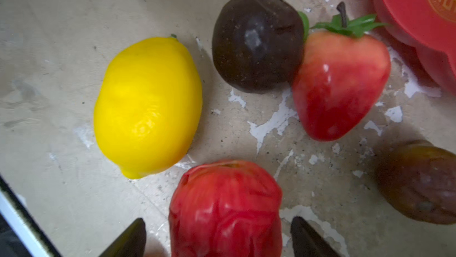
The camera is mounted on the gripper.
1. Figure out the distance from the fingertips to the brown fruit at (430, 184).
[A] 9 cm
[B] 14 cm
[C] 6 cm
B
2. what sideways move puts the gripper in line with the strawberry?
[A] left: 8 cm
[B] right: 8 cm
B
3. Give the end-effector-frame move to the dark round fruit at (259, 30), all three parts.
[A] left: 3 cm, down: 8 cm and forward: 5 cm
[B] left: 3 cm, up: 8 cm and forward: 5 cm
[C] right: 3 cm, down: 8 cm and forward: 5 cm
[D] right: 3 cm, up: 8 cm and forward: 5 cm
D
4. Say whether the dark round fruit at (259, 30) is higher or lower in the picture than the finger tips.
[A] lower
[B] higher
B
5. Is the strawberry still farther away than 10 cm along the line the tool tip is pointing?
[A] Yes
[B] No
B
